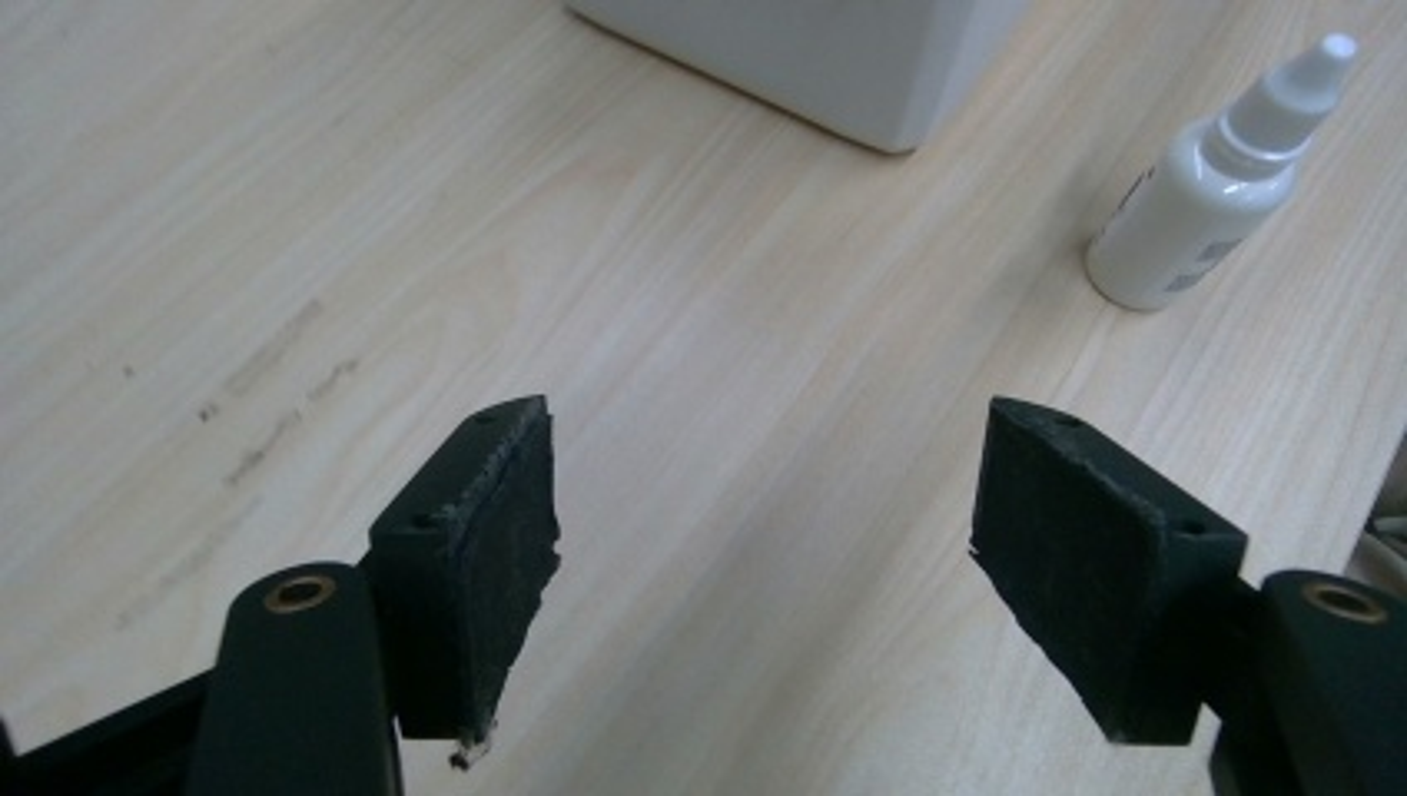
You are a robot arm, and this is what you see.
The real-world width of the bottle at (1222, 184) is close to 1.1 in.
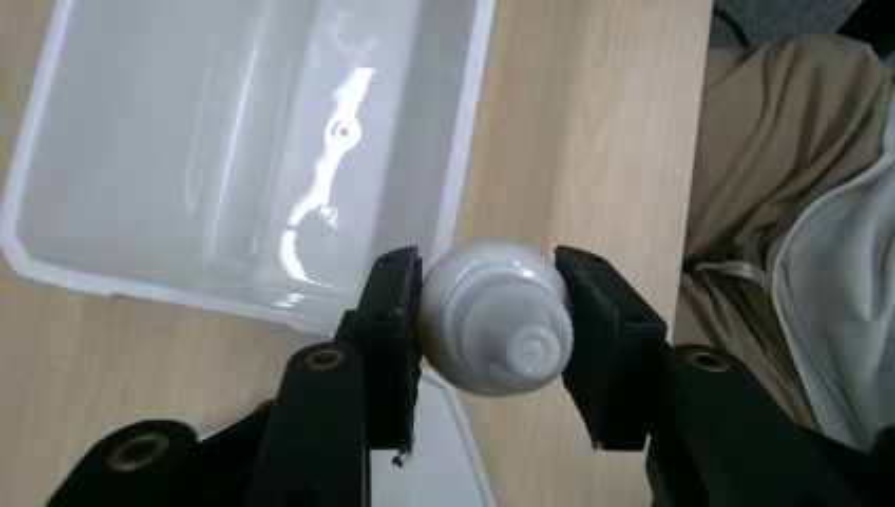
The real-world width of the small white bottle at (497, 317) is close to 1.1 in.
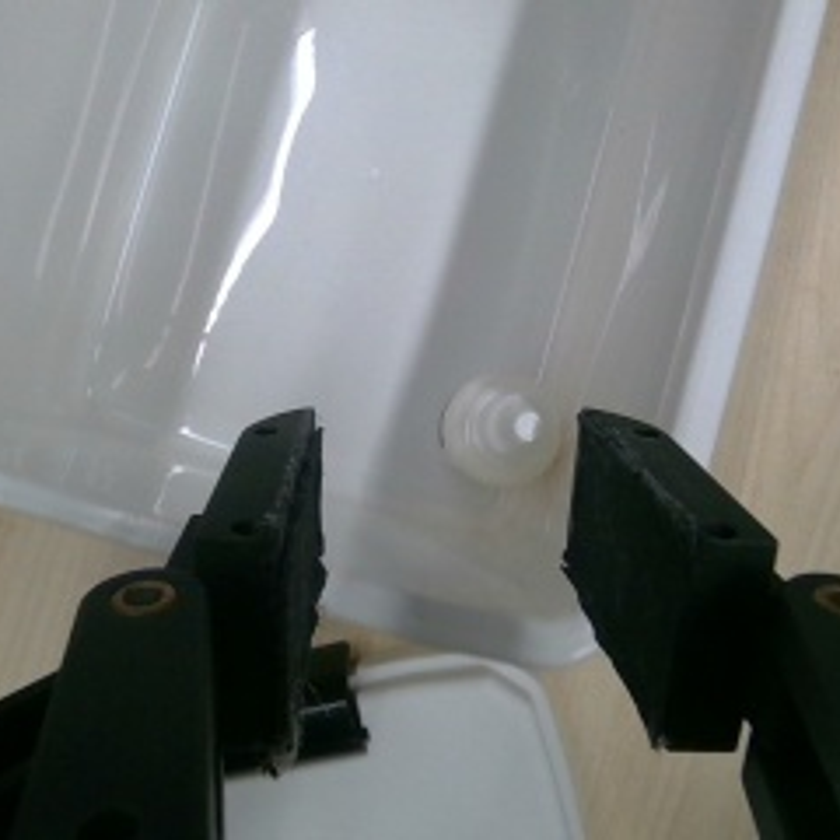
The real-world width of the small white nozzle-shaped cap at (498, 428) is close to 1.5 in.
